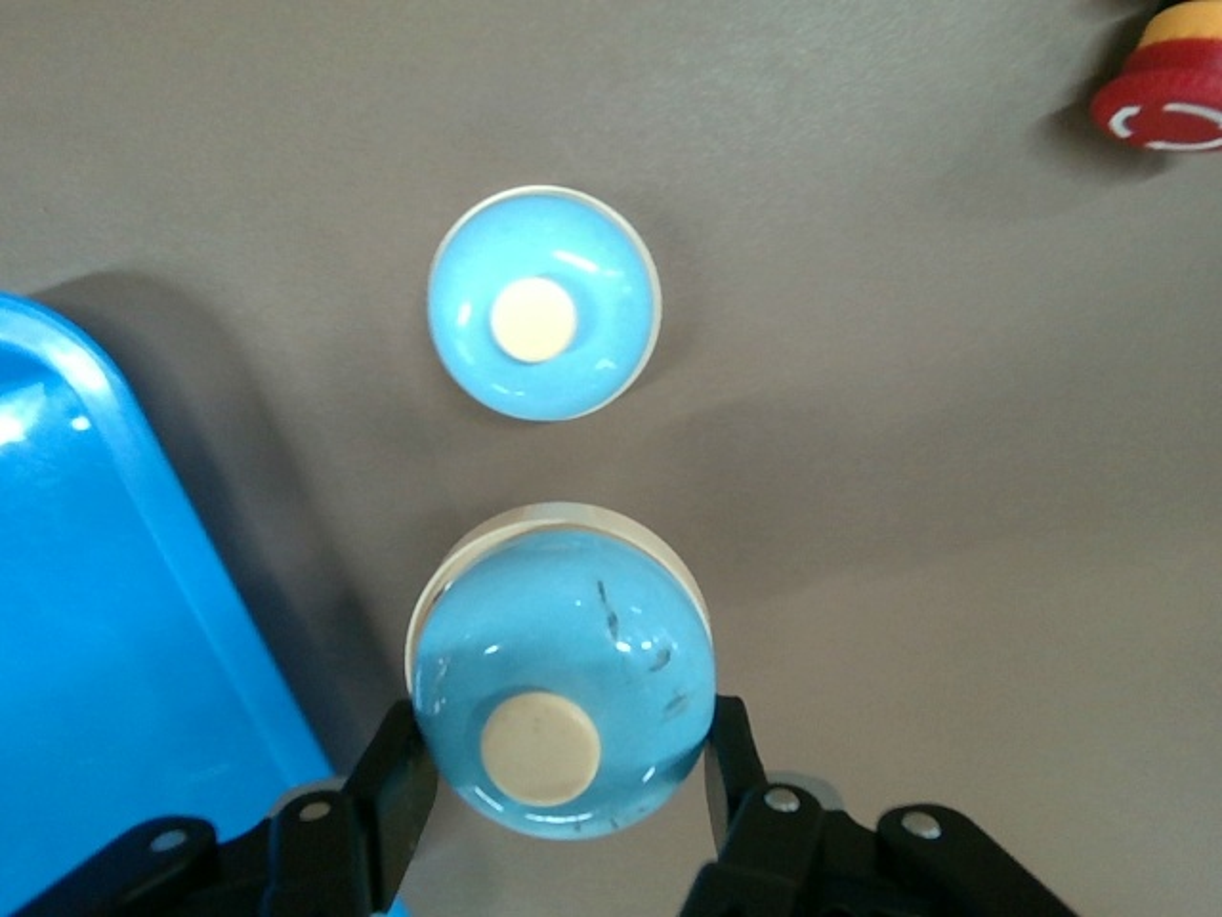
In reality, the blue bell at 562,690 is 5.4 cm wide.
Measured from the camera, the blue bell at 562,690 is 11.8 cm away.
